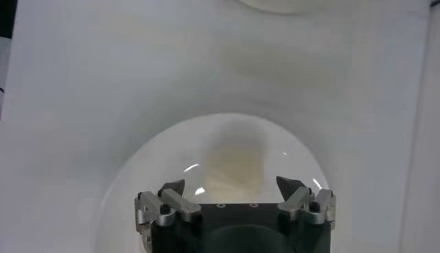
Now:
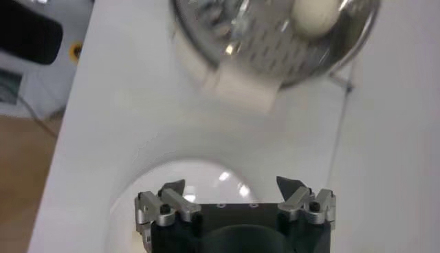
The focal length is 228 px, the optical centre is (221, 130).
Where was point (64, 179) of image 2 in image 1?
[22, 162]
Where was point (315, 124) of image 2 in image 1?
[392, 56]
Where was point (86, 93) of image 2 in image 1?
[44, 20]
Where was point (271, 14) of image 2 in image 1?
out of view
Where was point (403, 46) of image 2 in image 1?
out of view
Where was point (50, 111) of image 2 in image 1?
hidden
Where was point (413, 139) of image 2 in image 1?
out of view
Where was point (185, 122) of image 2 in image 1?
[206, 60]
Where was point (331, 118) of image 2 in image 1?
[414, 46]
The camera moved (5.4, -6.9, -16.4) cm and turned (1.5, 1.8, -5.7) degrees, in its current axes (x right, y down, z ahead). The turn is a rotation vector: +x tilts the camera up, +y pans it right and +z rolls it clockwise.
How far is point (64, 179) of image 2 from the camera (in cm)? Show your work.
In image 1: (22, 162)
Lens distortion: small
Without the rotation = (22, 162) rotated by (-1.5, -1.8, 5.7) degrees = (6, 148)
Disparity in x = 6 - 64 = -58 px
Pixels from centre = 6 - 221 = -215 px
Depth = (focal length * move right - pixels from centre * move ahead) / disparity = (228 * 5.4 - (-215) * (-16.4)) / (-58) = (1231.2 - 3526) / (-58) = -2294.8 / (-58) = 39.6 cm
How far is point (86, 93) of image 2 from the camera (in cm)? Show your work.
In image 1: (44, 20)
Lens distortion: small
Without the rotation = (44, 20) rotated by (-1.5, -1.8, 5.7) degrees = (47, 7)
Disparity in y = 7 - 93 = -86 px
Pixels from centre = 7 - 130 = -123 px
Depth = (focal length * move down - pixels from centre * move ahead) / disparity = (228 * (-6.9) - (-123) * (-16.4)) / (-86) = (-1573.2 - 2017.2) / (-86) = -3590.4 / (-86) = 41.7 cm
